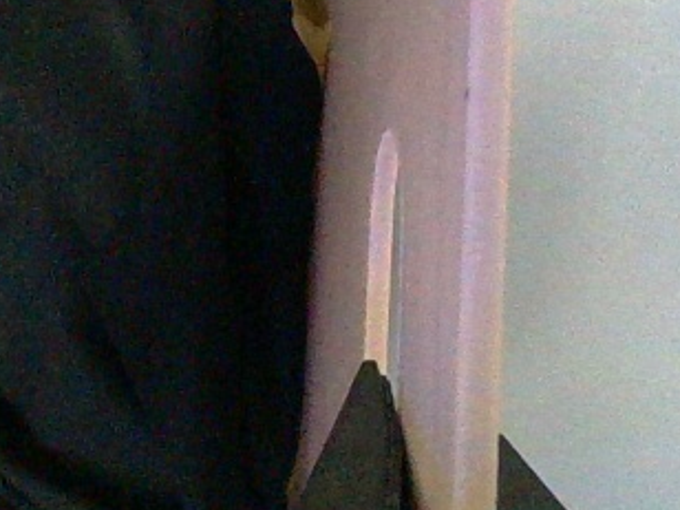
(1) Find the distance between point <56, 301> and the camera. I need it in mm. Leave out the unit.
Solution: 191
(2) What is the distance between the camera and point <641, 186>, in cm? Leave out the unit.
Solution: 34.6
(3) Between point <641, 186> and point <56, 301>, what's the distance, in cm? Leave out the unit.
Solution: 24.0
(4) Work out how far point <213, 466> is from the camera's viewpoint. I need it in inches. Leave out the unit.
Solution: 7.9
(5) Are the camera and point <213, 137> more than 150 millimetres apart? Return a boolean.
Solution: True
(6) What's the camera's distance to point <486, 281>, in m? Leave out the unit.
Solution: 0.072
